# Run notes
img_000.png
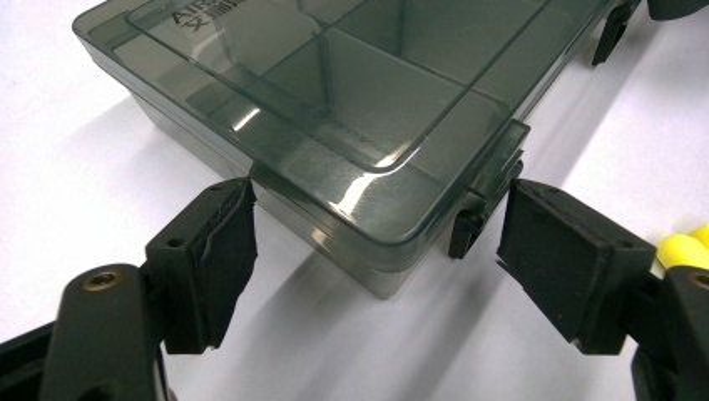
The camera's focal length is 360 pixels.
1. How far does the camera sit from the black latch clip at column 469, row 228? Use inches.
3.6 inches
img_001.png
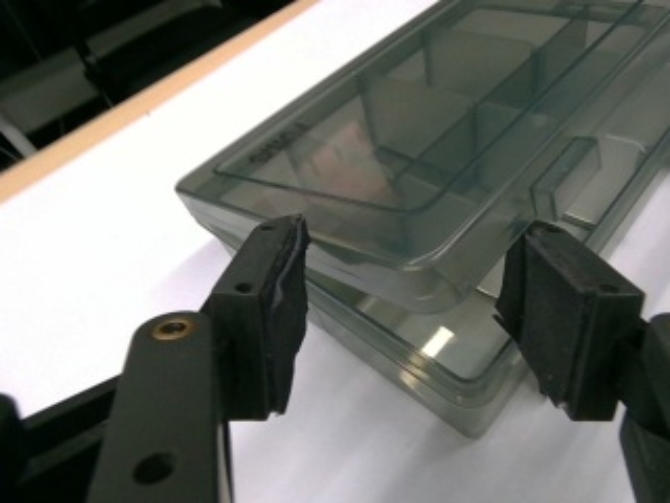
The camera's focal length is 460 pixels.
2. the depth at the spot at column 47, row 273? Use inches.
9.6 inches
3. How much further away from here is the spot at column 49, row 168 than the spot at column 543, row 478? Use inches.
10.1 inches
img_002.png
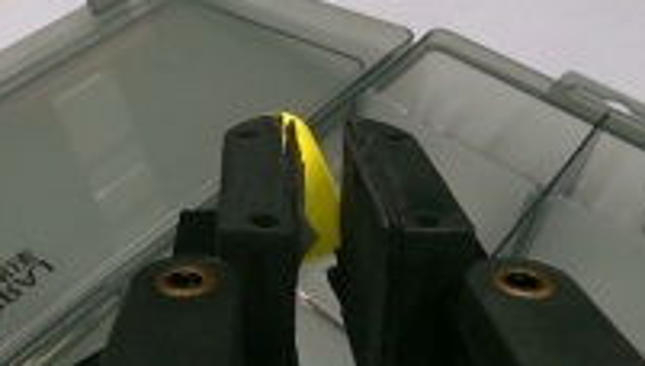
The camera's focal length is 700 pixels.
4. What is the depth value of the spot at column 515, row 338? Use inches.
2.6 inches
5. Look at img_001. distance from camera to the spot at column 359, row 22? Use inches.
14.2 inches
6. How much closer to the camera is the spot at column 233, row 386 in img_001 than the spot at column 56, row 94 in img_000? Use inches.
3.7 inches
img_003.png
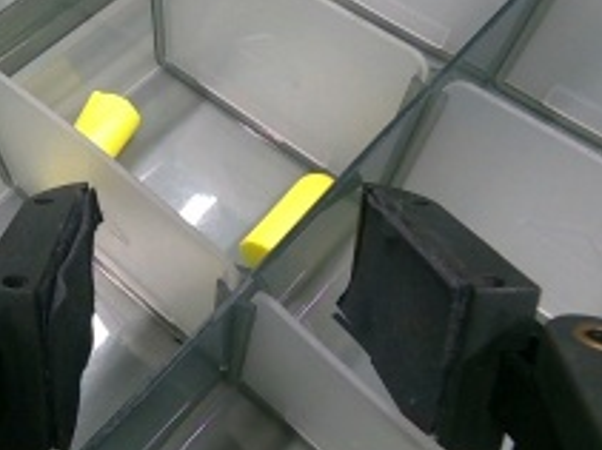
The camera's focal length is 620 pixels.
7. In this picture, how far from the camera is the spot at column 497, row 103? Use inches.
4.0 inches
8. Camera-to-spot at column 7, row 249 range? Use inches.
2.5 inches
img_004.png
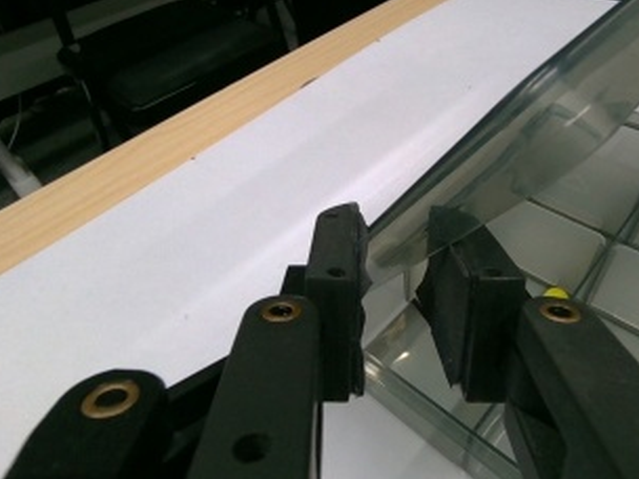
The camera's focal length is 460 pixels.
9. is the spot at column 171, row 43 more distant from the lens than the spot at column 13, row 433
yes
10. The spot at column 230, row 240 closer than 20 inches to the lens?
yes
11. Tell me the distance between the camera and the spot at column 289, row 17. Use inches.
60.9 inches
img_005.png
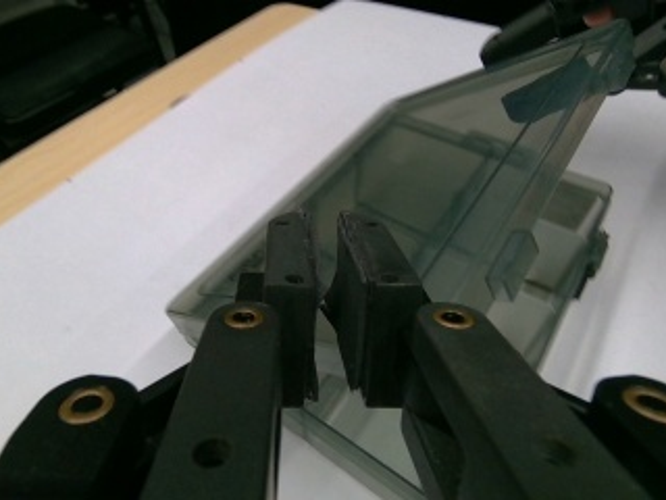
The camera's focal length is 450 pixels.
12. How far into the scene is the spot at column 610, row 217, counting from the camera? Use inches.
11.8 inches
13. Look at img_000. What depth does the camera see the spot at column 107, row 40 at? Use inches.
4.6 inches
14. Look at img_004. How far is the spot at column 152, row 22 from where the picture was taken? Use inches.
44.2 inches
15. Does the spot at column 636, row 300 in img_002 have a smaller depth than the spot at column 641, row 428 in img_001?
no
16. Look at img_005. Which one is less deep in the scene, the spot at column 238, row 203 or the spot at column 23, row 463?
the spot at column 23, row 463
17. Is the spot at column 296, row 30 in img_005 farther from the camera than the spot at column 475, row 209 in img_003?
yes
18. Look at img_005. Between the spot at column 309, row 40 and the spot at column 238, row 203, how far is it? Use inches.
9.5 inches
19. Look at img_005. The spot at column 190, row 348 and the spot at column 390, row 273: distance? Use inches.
6.9 inches
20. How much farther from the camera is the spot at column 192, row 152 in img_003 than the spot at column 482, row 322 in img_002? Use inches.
2.8 inches
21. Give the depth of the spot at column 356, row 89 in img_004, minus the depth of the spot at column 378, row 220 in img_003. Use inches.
10.8 inches
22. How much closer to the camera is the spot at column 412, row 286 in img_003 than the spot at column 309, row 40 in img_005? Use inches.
15.1 inches
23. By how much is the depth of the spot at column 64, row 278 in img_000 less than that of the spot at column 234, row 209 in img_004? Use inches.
6.4 inches
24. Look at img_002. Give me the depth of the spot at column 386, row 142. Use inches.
3.9 inches
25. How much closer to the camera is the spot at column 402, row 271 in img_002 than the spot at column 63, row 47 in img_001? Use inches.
53.8 inches
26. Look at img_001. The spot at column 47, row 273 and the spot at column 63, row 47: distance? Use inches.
59.6 inches
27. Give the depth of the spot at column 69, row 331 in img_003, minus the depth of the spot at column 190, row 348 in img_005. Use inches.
-6.4 inches
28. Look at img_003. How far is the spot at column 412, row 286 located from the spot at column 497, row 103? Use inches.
1.6 inches
